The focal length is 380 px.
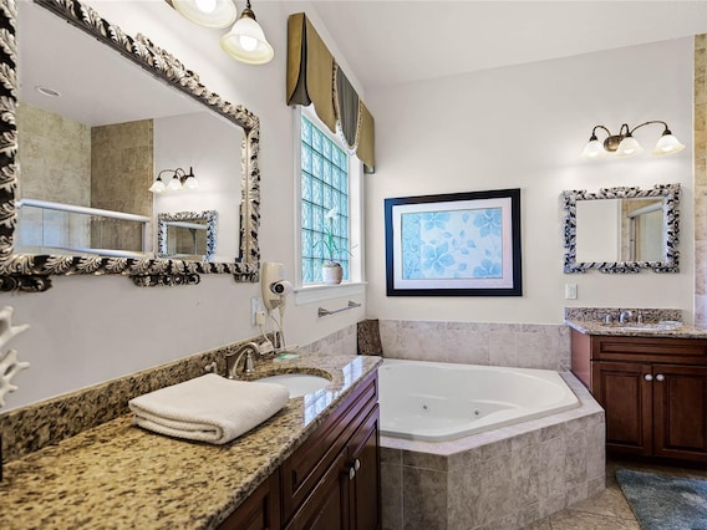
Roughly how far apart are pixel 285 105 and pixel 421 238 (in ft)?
5.50

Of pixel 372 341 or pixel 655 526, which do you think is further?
pixel 372 341

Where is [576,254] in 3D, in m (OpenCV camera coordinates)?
(1.75, -0.08, 2.94)

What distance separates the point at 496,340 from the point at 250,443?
2.64m

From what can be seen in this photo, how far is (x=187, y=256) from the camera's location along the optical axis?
1.36 metres

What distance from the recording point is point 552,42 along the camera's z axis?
9.16 ft

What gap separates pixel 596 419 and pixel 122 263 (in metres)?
2.46

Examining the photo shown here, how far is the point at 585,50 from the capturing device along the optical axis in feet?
9.47

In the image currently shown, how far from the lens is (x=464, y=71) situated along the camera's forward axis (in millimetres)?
3185

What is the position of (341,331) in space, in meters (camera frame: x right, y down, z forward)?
(-0.09, 0.50, 2.84)

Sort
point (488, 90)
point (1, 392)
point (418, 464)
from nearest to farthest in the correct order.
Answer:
point (1, 392), point (418, 464), point (488, 90)

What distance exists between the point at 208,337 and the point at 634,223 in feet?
10.1

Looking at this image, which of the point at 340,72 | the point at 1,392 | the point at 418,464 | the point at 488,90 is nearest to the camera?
the point at 1,392

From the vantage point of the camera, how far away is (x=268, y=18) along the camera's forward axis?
6.33 feet

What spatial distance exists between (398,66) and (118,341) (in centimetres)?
291

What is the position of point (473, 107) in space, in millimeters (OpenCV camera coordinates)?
(1018, -1331, 3193)

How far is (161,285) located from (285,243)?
87cm

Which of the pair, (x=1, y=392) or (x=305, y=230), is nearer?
(x=1, y=392)

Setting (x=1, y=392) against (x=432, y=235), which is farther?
(x=432, y=235)

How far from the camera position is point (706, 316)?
106 inches

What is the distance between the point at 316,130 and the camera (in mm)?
2854

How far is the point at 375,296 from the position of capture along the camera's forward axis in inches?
136

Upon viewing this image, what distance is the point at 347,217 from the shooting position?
3360 mm
